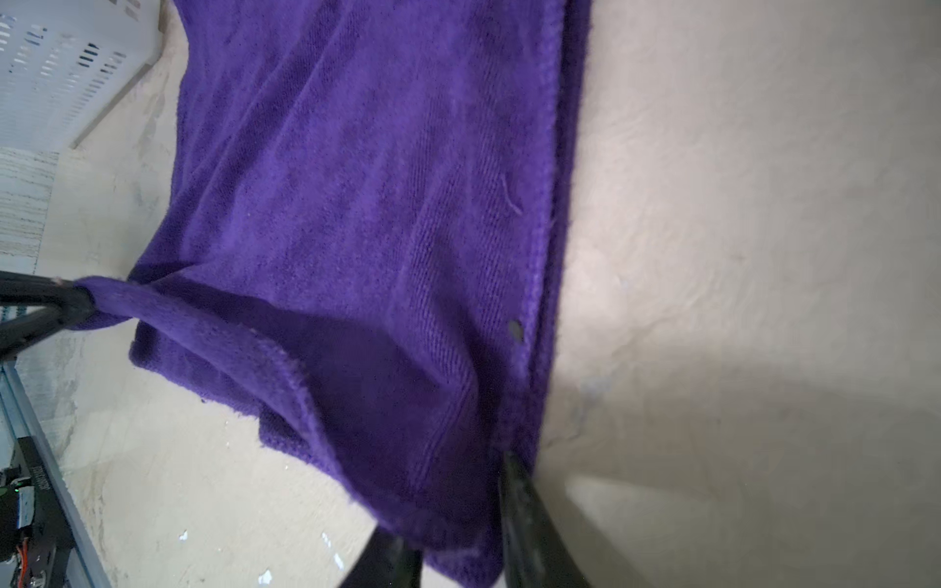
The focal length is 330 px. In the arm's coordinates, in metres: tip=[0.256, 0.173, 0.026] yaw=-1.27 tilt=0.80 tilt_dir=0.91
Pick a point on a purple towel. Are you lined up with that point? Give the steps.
Purple towel: pixel (341, 288)
Spot straight below the gripper: (461, 478)
Offset right in the picture ~ -0.052 m
Offset up in the picture ~ 0.055 m
Picture right, in the arm's axes = (cos(yaw), sin(yaw)) = (cos(-1.27), sin(-1.27)) = (0.296, -0.955)
Picture up, in the arm's axes = (-sin(yaw), cos(yaw)) = (0.955, 0.296)
Move = offset right * picture right + offset up * picture up = -0.052 * (0.296, -0.955) + 0.055 * (0.955, 0.296) = (0.037, 0.066) m
Goal = tip + move = (0.256, 0.173) + (0.037, 0.066) = (0.293, 0.239) m
Length of the move = sqrt(0.037**2 + 0.066**2) = 0.076 m
Lined up (within 0.02 m)? 0.076 >= 0.02, so no
